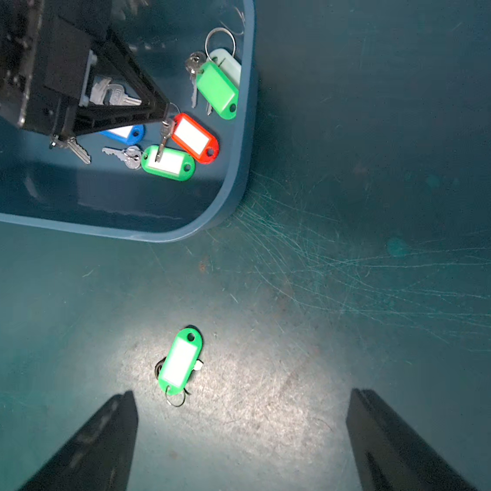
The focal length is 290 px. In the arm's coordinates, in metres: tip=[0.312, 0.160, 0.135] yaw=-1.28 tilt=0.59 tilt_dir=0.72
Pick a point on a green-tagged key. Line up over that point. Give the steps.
Green-tagged key: pixel (176, 166)
Going straight down, the gripper lands at: (288, 338)
Gap right in the image ≈ -0.088 m
Gap up in the image ≈ 0.125 m
Image right, in the arm's axes = (cos(yaw), sin(yaw)) = (cos(-1.28), sin(-1.28)) = (0.287, -0.958)
Image up, in the arm's axes = (-sin(yaw), cos(yaw)) = (0.958, 0.287)
Move = gap right × image right + gap up × image up = -0.088 × (0.287, -0.958) + 0.125 × (0.958, 0.287) = (0.094, 0.120) m
Goal = tip + move = (0.312, 0.160) + (0.094, 0.120) = (0.406, 0.280) m
Distance to move = √(0.094² + 0.120²) = 0.152 m
Already lined up (within 0.02 m)? 0.152 ≥ 0.02, so no
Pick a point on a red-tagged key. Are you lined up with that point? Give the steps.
Red-tagged key: pixel (191, 135)
Going straight down, the gripper lands at: (288, 338)
Gap right in the image ≈ -0.076 m
Gap up in the image ≈ 0.148 m
Image right, in the arm's axes = (cos(yaw), sin(yaw)) = (cos(-1.28), sin(-1.28)) = (0.287, -0.958)
Image up, in the arm's axes = (-sin(yaw), cos(yaw)) = (0.958, 0.287)
Move = gap right × image right + gap up × image up = -0.076 × (0.287, -0.958) + 0.148 × (0.958, 0.287) = (0.120, 0.115) m
Goal = tip + move = (0.312, 0.160) + (0.120, 0.115) = (0.432, 0.275) m
Distance to move = √(0.120² + 0.115²) = 0.166 m
Lined up (within 0.02 m)? 0.166 ≥ 0.02, so no
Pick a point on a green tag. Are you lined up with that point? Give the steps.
Green tag: pixel (182, 358)
Going straight down, the gripper lands at: (288, 338)
Gap right in the image ≈ -0.083 m
Gap up in the image ≈ -0.018 m
Image right, in the arm's axes = (cos(yaw), sin(yaw)) = (cos(-1.28), sin(-1.28)) = (0.287, -0.958)
Image up, in the arm's axes = (-sin(yaw), cos(yaw)) = (0.958, 0.287)
Move = gap right × image right + gap up × image up = -0.083 × (0.287, -0.958) + (-0.018) × (0.958, 0.287) = (-0.041, 0.074) m
Goal = tip + move = (0.312, 0.160) + (-0.041, 0.074) = (0.271, 0.234) m
Distance to move = √((-0.041)² + 0.074²) = 0.085 m
Lined up (within 0.02 m)? 0.085 ≥ 0.02, so no
